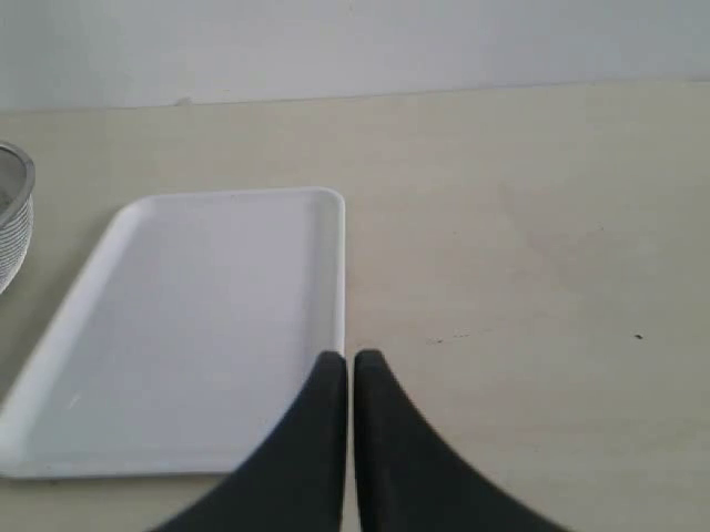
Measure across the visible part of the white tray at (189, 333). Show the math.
True span ≈ 20.7 cm
Edge pixels: (43, 336), (343, 327)
Span in pixels = √((343 - 43)² + (336 - 327)²) = 300 px
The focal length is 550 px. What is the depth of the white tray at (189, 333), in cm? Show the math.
Distance = focal length × true span / span in pixels = 550 × 20.7 / 300 = 38.0 cm
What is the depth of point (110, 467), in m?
0.307
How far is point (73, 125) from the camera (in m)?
0.686
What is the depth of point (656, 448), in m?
0.297
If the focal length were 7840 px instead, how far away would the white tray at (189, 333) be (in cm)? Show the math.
Distance = focal length × true span / span in pixels = 7840 × 20.7 / 300 = 541.0 cm
